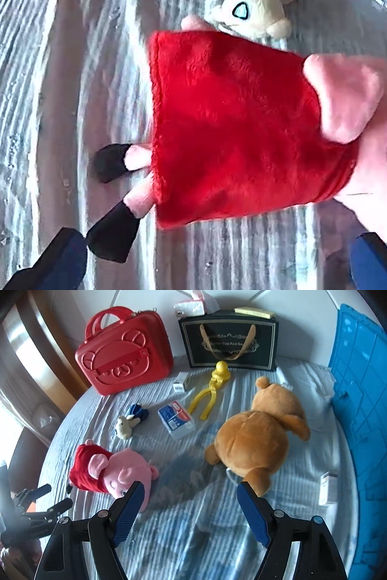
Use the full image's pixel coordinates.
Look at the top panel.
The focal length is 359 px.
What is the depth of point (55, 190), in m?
0.23
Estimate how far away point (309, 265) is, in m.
0.21
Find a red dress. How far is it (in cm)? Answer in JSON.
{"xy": [275, 137], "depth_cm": 16.1}
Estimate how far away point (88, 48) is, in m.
0.29
